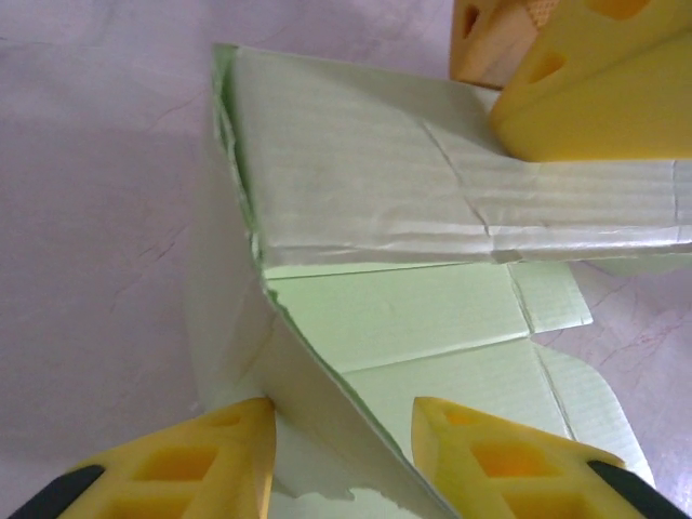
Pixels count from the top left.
(1) Next, the distance between the spot at (303, 364) and the spot at (549, 214). I need it in centimeters. Answer in JSON.
Solution: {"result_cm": 5.3}
(2) Give me the range from the camera to the spot at (423, 50). I need it in centimeters. Answer in JSON.
Solution: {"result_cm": 27.0}
(3) How far does the spot at (561, 320) lie from the point of view of this shot? I need it in centimeters. Answer in JSON.
Solution: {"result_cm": 20.5}
(4) Which one is farther, camera-wise: the spot at (686, 227) or the spot at (303, 364)? Answer in JSON.
Solution: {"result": "spot at (686, 227)"}
(5) What's the depth of the spot at (249, 322) in this frame? I need it in centimeters. Answer in JSON.
Solution: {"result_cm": 7.2}
